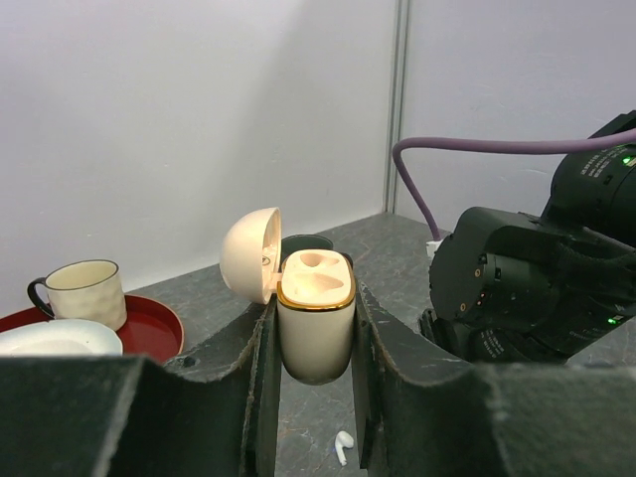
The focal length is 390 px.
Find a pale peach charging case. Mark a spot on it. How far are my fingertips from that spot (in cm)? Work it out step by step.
Where the fingertips would meet: pixel (319, 288), depth: about 14.9 cm
Pale peach charging case: pixel (314, 287), depth: about 11.3 cm
Forward = object depth - fingertip depth = 11.3 - 14.9 = -3.6 cm
Right of the fingertips: about -0.1 cm
Down from the fingertips: about -0.5 cm
Distance = sqrt(forward^2 + right^2 + down^2) = sqrt((-3.6)^2 + (-0.1)^2 + (-0.5)^2) = 3.6 cm
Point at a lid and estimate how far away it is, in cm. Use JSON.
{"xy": [250, 252], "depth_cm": 10.5}
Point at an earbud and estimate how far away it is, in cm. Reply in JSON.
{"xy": [343, 439], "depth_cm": 37.9}
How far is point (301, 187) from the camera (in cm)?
88.5
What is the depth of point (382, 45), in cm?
91.5
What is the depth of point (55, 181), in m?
0.577
